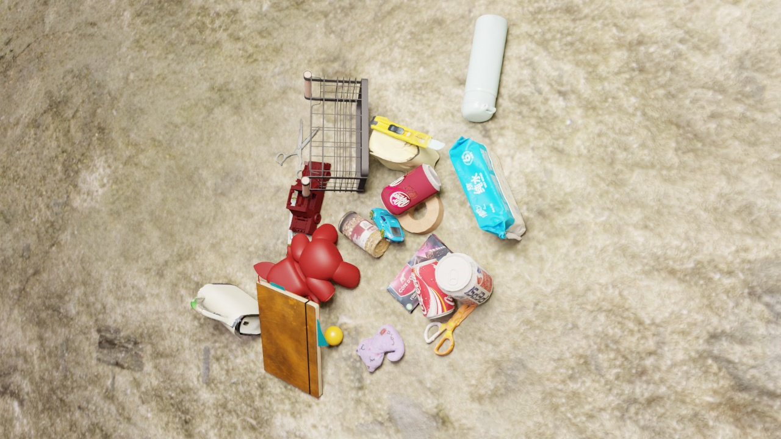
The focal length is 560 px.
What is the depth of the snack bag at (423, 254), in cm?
113.2
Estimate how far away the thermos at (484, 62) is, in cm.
112.2
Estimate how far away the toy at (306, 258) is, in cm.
119.9
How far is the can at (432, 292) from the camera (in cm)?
107.8
